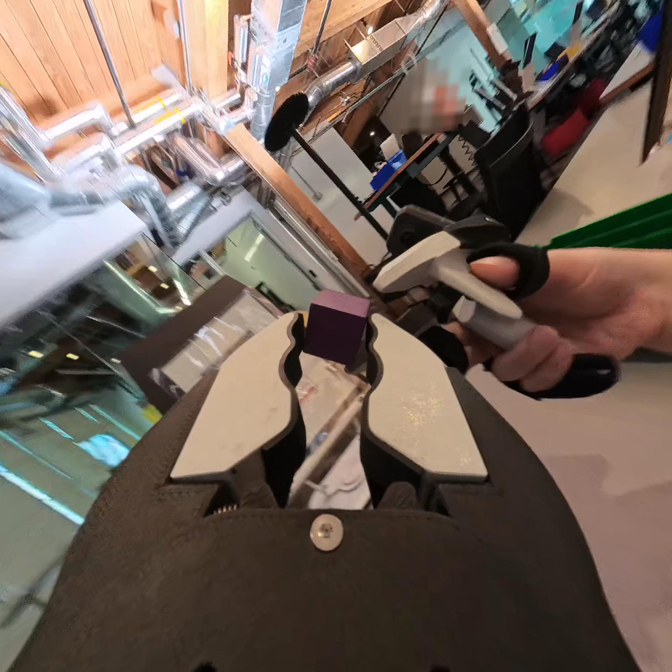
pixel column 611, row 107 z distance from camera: 1.28 m.
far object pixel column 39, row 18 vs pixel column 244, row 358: Pixel column 39, row 18.
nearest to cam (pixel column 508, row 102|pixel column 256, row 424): Pixel column 256, row 424.
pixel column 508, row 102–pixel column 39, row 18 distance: 4.17 m.
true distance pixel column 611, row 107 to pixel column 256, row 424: 2.04 m.
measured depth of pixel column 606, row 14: 3.86 m.
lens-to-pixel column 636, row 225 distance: 0.43 m.
